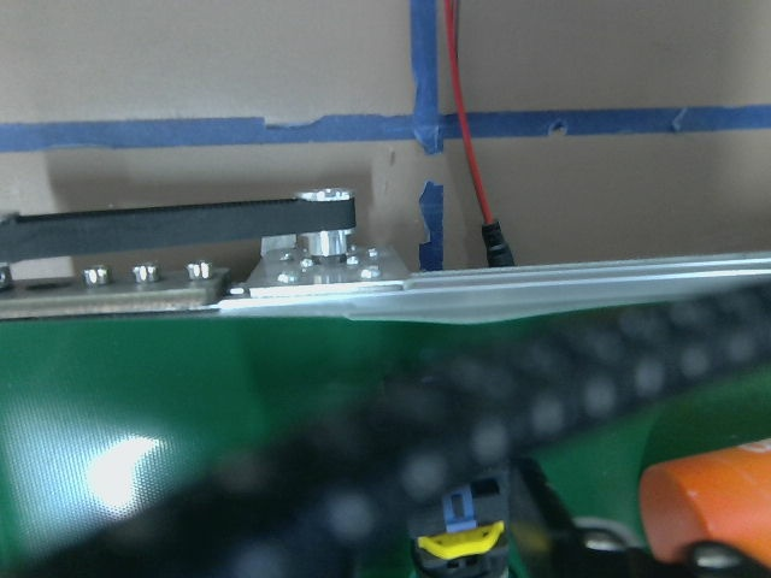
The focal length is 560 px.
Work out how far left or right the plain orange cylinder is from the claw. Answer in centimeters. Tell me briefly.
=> About 7.6 cm to the right, I think.
